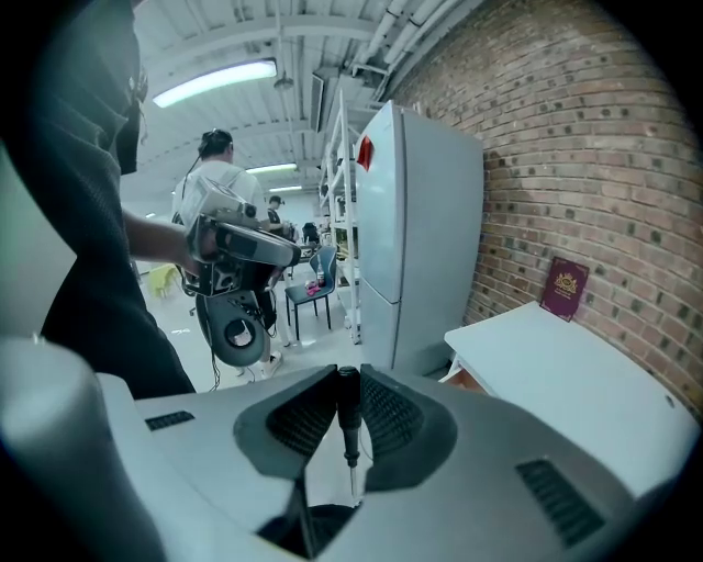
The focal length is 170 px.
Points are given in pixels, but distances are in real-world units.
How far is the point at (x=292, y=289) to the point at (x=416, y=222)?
127cm
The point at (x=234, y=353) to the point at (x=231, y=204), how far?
82cm
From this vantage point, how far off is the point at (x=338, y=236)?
194cm
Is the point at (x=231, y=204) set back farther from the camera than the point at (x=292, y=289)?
no
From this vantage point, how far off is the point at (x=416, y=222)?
63cm
